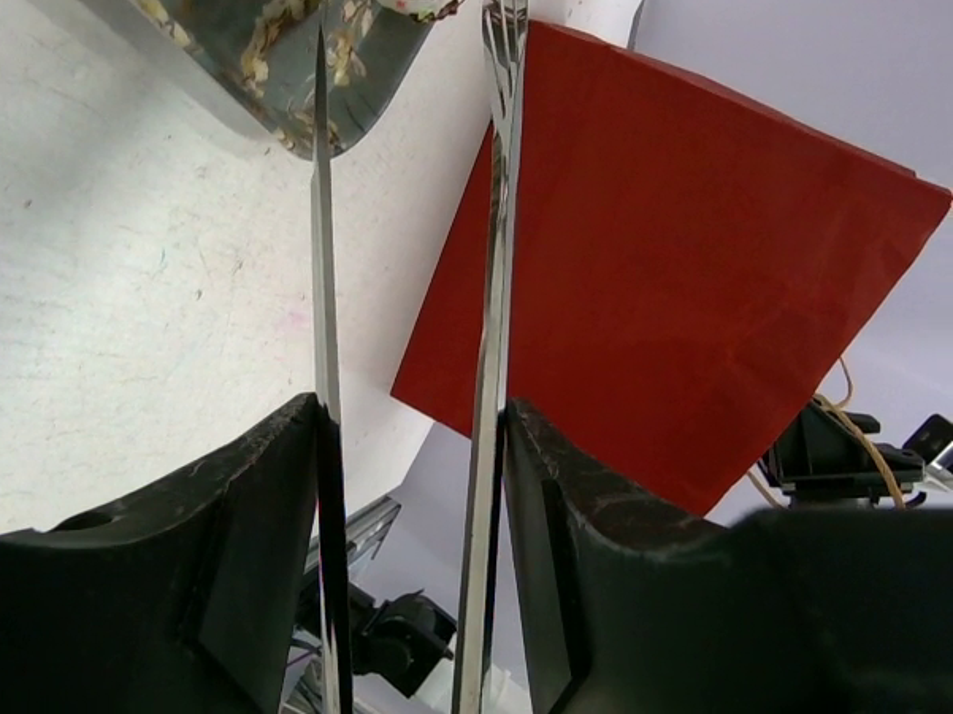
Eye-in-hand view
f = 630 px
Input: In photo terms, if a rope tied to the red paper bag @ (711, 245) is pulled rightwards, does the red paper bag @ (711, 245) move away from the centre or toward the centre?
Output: away from the centre
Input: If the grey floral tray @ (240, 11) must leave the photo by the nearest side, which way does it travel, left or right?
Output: left
